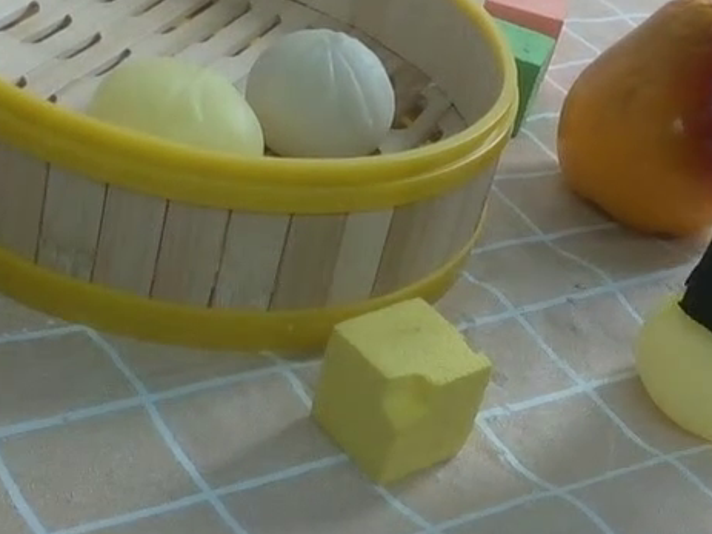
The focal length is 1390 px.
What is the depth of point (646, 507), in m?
0.421
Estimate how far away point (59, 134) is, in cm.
39.1
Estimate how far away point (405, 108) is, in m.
0.522
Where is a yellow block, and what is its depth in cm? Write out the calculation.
Pixel: (405, 376)
Opposite edges: (341, 446), (454, 328)
Size in the image = √((454 - 341)² + (446 - 328)²) = 163 px
Actual size ≈ 4.8 cm
Depth = focal length · actual size / size in the image = 1390 · 4.8 / 163 = 40.9 cm
